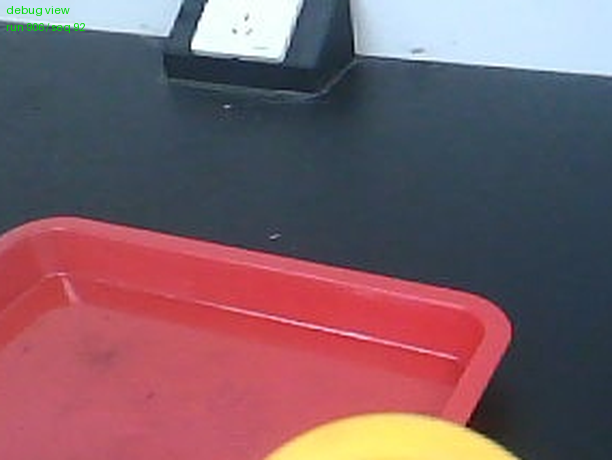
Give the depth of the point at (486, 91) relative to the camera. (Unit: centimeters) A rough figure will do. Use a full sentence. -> From where the picture was taken, the point at (486, 91) is about 88 centimetres away.
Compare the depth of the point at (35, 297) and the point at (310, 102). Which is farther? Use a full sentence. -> Between the point at (310, 102) and the point at (35, 297), the one that lies farther from the camera is the point at (310, 102).
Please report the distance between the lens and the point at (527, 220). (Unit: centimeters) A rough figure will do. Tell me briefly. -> The camera depth at the point at (527, 220) is 70 centimetres.
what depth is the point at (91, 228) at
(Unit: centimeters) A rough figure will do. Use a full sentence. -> Relative to the camera, the point at (91, 228) sits at a depth of 68 centimetres.
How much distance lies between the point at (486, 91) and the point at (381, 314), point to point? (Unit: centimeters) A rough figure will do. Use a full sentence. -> A straight line from the point at (486, 91) to the point at (381, 314) would be 34 centimetres long.
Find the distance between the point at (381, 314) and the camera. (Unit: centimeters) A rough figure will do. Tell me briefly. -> The point at (381, 314) is at a depth of 60 centimetres.
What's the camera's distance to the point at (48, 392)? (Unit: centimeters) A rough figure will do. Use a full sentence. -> The estimated depth of the point at (48, 392) from the camera is 59 centimetres.
